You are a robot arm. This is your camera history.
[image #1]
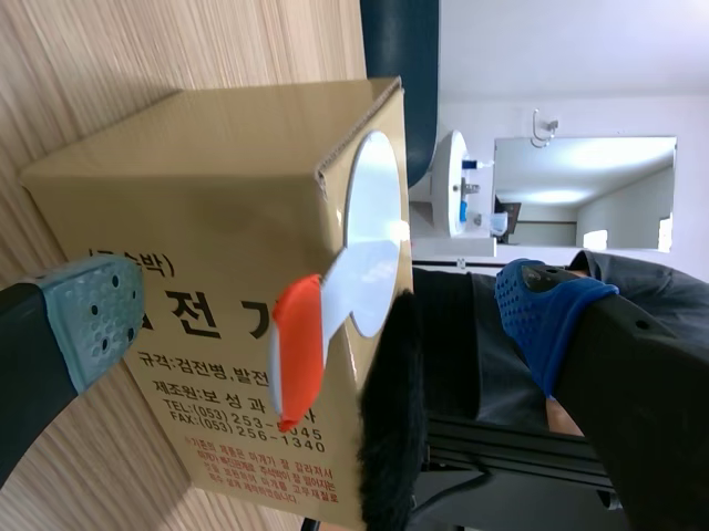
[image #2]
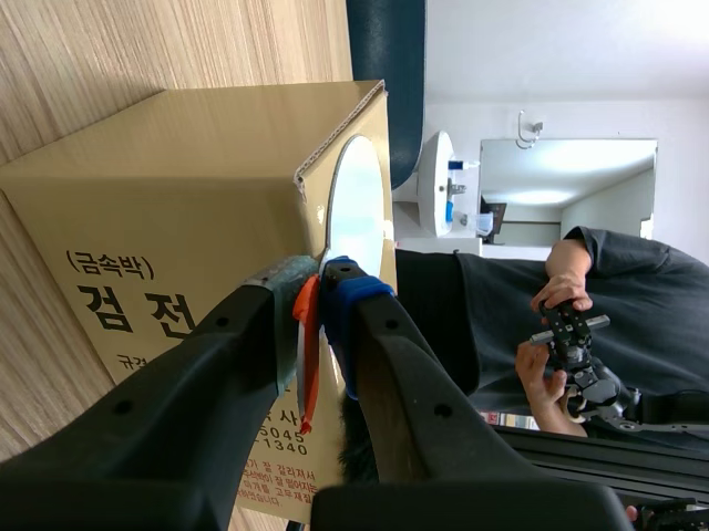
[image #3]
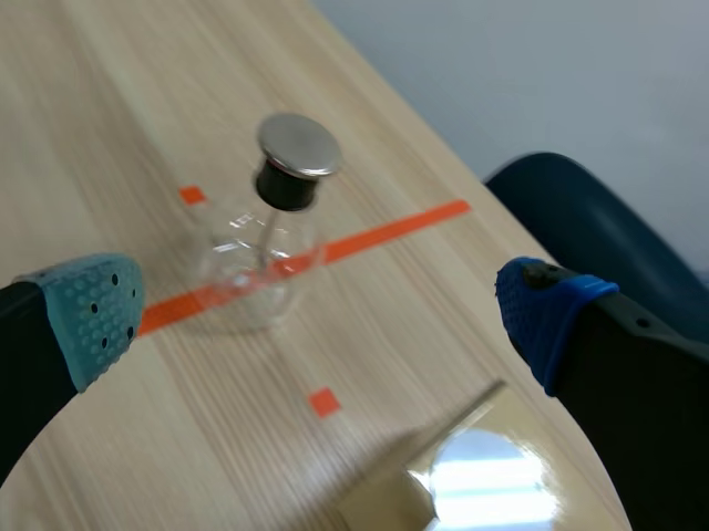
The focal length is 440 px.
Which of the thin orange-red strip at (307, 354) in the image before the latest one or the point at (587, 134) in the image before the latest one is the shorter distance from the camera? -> Pretty sure it's the thin orange-red strip at (307, 354) in the image before the latest one.
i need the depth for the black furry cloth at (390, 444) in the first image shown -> The black furry cloth at (390, 444) in the first image shown sits about 6.2 inches away.
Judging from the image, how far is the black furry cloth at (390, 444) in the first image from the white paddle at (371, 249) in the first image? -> Just about 2.9 inches.
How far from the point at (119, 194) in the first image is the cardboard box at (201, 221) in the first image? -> Around 1.0 inches.
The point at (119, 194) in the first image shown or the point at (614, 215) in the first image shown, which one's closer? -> That would be the point at (119, 194) in the first image shown.
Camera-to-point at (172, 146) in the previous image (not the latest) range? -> Maybe 5.2 inches.
